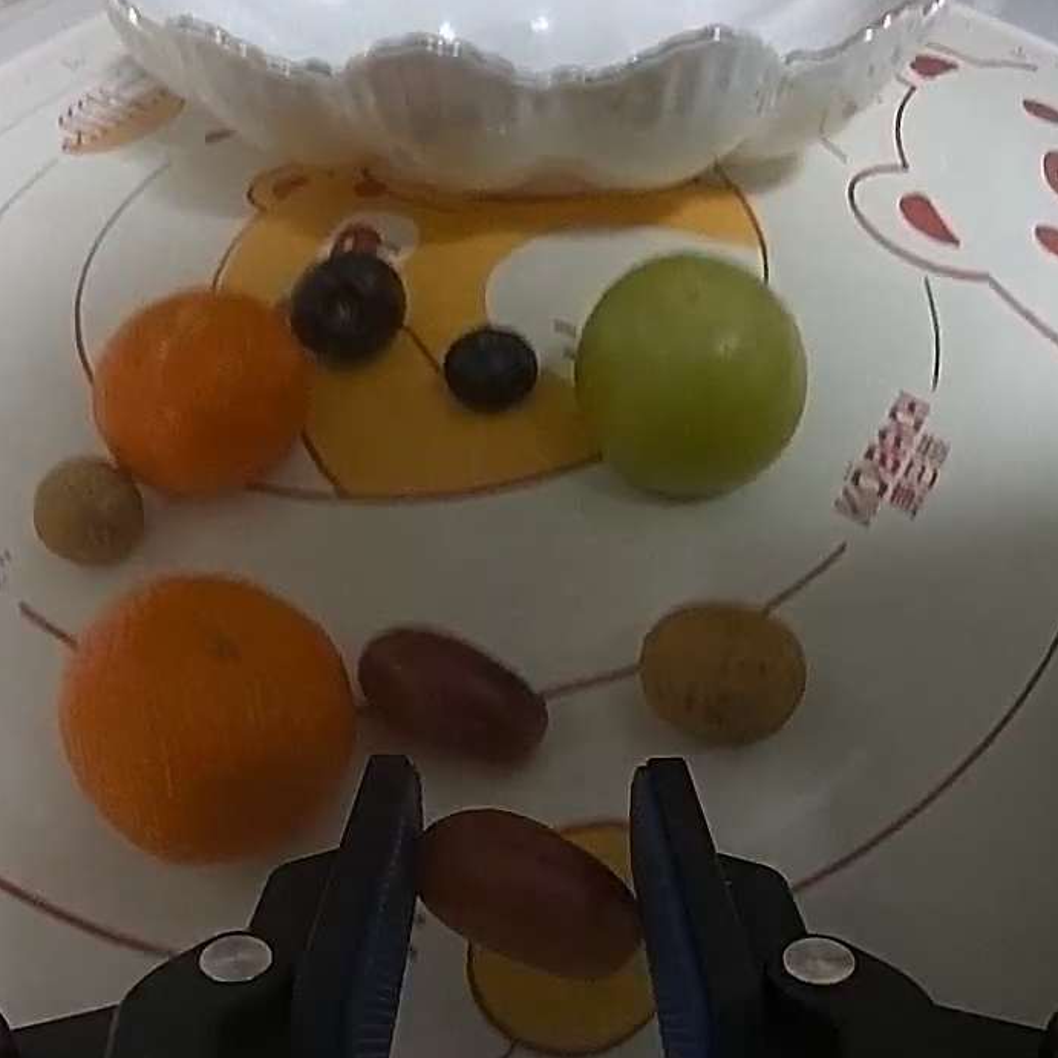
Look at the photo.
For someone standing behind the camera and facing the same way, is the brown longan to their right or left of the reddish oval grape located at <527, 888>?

right

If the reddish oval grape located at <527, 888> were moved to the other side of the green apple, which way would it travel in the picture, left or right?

right

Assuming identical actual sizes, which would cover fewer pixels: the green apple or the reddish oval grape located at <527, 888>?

the green apple

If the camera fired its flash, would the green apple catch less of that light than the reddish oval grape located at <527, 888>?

yes

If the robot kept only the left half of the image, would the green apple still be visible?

no

